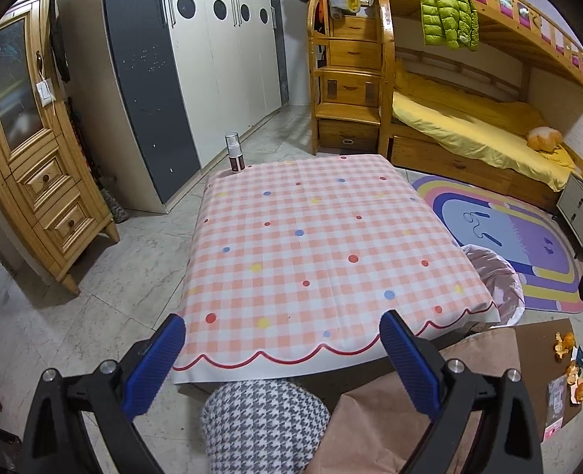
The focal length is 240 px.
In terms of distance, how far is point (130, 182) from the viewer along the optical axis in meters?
1.07

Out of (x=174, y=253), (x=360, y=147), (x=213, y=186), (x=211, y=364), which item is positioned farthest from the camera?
(x=360, y=147)

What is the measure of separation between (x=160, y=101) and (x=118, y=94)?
24.5 cm

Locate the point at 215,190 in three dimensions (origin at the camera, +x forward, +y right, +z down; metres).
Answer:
(0.517, -0.169, -0.105)

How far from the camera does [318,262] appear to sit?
13.70 inches

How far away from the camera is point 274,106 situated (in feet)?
7.36

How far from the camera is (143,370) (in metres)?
0.07

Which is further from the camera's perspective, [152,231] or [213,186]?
[152,231]

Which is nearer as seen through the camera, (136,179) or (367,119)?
(136,179)

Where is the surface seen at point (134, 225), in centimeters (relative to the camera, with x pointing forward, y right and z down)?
(114.7, -87.1, -7.7)

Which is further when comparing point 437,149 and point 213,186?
point 437,149

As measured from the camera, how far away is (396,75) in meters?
1.60

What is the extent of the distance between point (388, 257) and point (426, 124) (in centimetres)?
122.8

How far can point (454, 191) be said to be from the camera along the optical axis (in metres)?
1.21

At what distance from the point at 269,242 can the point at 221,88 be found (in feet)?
4.87

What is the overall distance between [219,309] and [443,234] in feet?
1.28

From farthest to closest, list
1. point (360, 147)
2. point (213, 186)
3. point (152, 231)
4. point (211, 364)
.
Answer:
point (360, 147)
point (152, 231)
point (213, 186)
point (211, 364)

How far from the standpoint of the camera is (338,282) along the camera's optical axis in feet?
1.05

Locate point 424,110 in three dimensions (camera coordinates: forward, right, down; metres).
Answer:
(1.217, 0.841, -0.807)

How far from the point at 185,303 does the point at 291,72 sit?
9.449ft

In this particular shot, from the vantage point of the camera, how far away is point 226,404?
20.8 cm

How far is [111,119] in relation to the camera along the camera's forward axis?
31.51 inches

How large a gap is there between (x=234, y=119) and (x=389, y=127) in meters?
1.09
